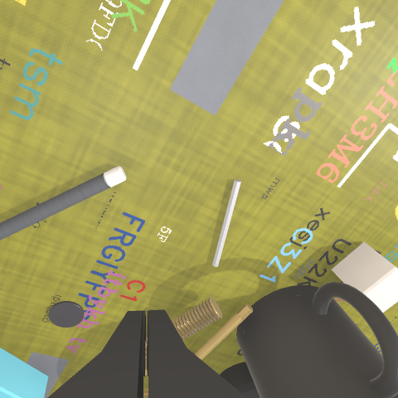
From the viewpoint, the coin at 65,314 is farther than the pen at 48,208 by approximately 44 millimetres.
Checking pixel 99,309 against pixel 79,120, the farther from the camera turns out to be pixel 99,309.
From where the picture was taken, the mug at 321,346 is about 198 millimetres away.
Seen from the camera, the cube at 374,276 lies at a depth of 218 millimetres.
Pixel 142,65 appears at a camera distance of 147 millimetres.
Between pixel 120,138 and pixel 259,305, the one closer to the camera is pixel 120,138.
The z-distance from the camera to pixel 317,102 is 179 millimetres.
